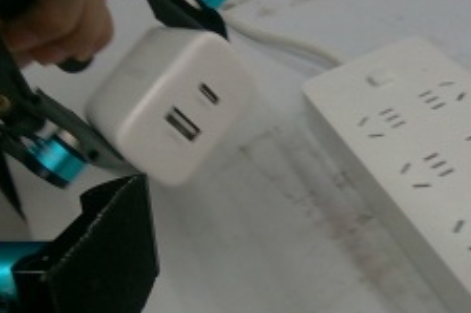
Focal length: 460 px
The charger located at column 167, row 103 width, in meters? Roughly 0.046 m.
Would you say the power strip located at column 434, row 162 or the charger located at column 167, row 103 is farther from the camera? The more distant is the power strip.
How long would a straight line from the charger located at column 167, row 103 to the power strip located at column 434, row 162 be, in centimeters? ~13.9 cm
